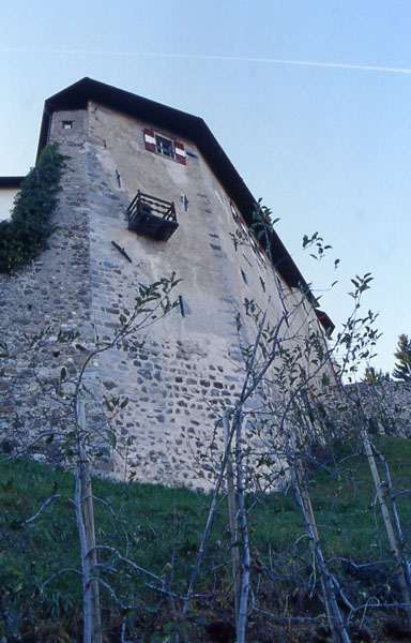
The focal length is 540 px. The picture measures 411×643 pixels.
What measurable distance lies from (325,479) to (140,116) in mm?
10455

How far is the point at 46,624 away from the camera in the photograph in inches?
135

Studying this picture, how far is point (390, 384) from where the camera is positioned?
1759cm

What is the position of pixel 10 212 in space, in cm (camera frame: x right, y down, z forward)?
(-451, -251, 1240)

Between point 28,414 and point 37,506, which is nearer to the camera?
point 37,506

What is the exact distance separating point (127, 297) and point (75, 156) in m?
4.25

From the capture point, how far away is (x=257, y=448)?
33.9 feet

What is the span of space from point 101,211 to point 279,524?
7895mm

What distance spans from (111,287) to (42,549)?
260 inches

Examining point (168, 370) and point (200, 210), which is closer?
point (168, 370)

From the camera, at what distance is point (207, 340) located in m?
11.2

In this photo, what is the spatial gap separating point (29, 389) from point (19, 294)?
2.12 m

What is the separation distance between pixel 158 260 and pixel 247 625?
28.7 ft

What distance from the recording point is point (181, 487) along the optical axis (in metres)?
8.76

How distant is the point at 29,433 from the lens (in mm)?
8445

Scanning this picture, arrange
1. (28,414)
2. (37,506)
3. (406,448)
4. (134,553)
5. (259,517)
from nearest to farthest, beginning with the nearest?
(134,553) < (37,506) < (259,517) < (28,414) < (406,448)

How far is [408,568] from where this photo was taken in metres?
3.81

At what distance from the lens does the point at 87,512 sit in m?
3.60

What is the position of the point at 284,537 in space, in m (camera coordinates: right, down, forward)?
(0.82, 2.24, 5.59)

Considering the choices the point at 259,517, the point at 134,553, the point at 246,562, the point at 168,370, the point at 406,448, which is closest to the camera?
the point at 246,562

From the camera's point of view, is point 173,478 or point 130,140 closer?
point 173,478

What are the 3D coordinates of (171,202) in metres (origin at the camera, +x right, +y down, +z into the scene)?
(-0.82, -2.91, 13.09)

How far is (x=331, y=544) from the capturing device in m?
5.57
